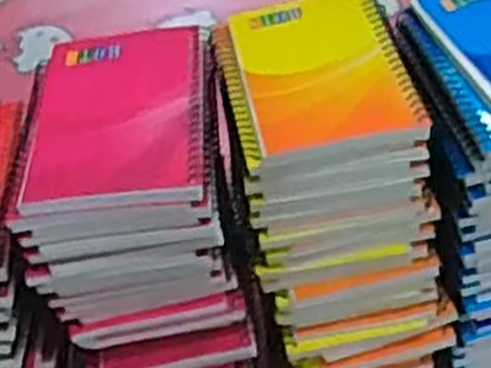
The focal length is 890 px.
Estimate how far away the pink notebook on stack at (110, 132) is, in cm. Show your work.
Edges: (112, 34), (112, 206)
Real size: about 8.7 cm
Size in the image = 206 - 34 = 172 px
Depth = focal length * real size / size in the image = 890 * 8.7 / 172 = 45.0 cm
